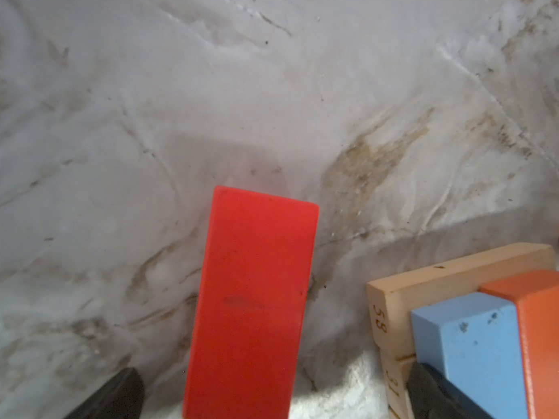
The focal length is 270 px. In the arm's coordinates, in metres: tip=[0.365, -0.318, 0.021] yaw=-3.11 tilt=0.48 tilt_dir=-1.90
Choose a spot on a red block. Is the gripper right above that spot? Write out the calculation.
Red block: pixel (250, 310)
Going straight down, the gripper lands at: (276, 386)
Gap right in the picture ≈ -0.010 m
Gap up in the picture ≈ 0.028 m
Picture right, in the arm's axes = (cos(yaw), sin(yaw)) = (cos(-3.11), sin(-3.11)) = (-1.000, -0.032)
Picture up, in the arm's axes = (-sin(yaw), cos(yaw)) = (0.032, -1.000)
Move = gap right × picture right + gap up × picture up = -0.010 × (-1.000, -0.032) + 0.028 × (0.032, -1.000) = (0.011, -0.028) m
New position = tip + move = (0.365, -0.318) + (0.011, -0.028) = (0.376, -0.346) m
Length of the move = √(0.011² + (-0.028)²) = 0.030 m
Lined up (within 0.02 m)? 0.030 ≥ 0.02, so no
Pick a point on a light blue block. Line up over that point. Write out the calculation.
Light blue block: pixel (476, 352)
Going straight down, the gripper lands at: (276, 386)
Gap right in the picture ≈ 0.060 m
Gap up in the picture ≈ 0.014 m
Picture right, in the arm's axes = (cos(yaw), sin(yaw)) = (cos(-3.11), sin(-3.11)) = (-1.000, -0.032)
Picture up, in the arm's axes = (-sin(yaw), cos(yaw)) = (0.032, -1.000)
Move = gap right × picture right + gap up × picture up = 0.060 × (-1.000, -0.032) + 0.014 × (0.032, -1.000) = (-0.060, -0.016) m
New position = tip + move = (0.365, -0.318) + (-0.060, -0.016) = (0.305, -0.334) m
Length of the move = √((-0.060)² + (-0.016)²) = 0.062 m
Lined up to begin with (within 0.02 m)? 0.062 ≥ 0.02, so no
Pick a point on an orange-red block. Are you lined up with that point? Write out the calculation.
Orange-red block: pixel (556, 352)
Going straight down, the gripper lands at: (276, 386)
Gap right in the picture ≈ 0.090 m
Gap up in the picture ≈ 0.012 m
Picture right, in the arm's axes = (cos(yaw), sin(yaw)) = (cos(-3.11), sin(-3.11)) = (-1.000, -0.032)
Picture up, in the arm's axes = (-sin(yaw), cos(yaw)) = (0.032, -1.000)
Move = gap right × picture right + gap up × picture up = 0.090 × (-1.000, -0.032) + 0.012 × (0.032, -1.000) = (-0.090, -0.015) m
New position = tip + move = (0.365, -0.318) + (-0.090, -0.015) = (0.275, -0.333) m
Length of the move = √((-0.090)² + (-0.015)²) = 0.091 m
Lined up (within 0.02 m)? 0.091 ≥ 0.02, so no
